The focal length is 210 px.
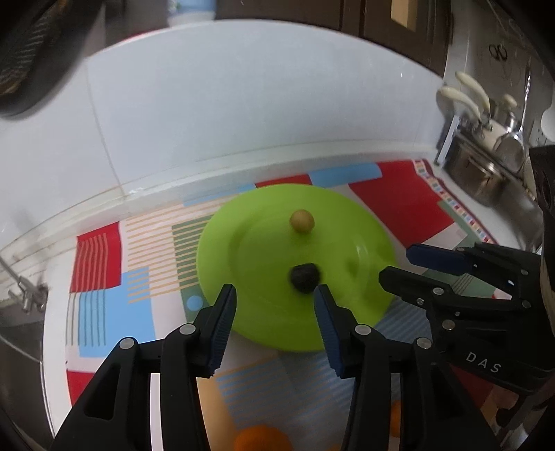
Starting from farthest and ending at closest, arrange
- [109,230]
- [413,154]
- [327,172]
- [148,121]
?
[413,154] → [327,172] → [109,230] → [148,121]

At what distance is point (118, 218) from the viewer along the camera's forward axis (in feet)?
0.788

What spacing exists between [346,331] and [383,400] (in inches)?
1.47

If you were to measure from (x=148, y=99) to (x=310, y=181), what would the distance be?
252 mm

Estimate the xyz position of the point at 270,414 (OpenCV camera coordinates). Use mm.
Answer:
(-3, 144, 127)

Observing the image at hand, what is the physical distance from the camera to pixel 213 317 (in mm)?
90

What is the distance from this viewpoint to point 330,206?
274 millimetres

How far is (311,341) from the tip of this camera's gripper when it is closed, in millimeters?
67

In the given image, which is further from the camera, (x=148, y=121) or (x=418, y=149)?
(x=418, y=149)

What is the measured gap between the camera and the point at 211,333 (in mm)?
79

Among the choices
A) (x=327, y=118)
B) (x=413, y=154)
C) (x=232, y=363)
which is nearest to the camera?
(x=232, y=363)

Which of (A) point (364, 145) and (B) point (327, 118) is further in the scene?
(A) point (364, 145)

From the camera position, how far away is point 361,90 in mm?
259

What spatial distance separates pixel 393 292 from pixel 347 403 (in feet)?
0.349

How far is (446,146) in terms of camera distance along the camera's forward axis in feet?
1.288

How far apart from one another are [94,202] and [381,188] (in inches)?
17.89

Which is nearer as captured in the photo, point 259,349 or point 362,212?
point 259,349

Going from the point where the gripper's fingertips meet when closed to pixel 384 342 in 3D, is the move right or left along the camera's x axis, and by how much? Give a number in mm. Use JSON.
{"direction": "right", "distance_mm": 43}

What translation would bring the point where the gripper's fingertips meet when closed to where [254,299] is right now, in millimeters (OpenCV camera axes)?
(-19, 24, 61)

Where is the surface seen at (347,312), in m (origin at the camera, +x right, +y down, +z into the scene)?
(0.034, 0.036, 0.091)

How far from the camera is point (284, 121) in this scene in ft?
0.870

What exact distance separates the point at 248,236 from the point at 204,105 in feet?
0.546

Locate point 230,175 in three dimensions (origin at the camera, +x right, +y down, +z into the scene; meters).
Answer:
(-0.061, -0.082, 0.279)

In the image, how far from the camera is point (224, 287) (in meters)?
0.117

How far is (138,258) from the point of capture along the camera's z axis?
0.223 metres

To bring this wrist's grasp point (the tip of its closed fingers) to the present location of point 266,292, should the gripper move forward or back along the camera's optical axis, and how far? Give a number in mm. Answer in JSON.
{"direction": "forward", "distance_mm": 70}

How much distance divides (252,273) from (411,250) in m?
0.152
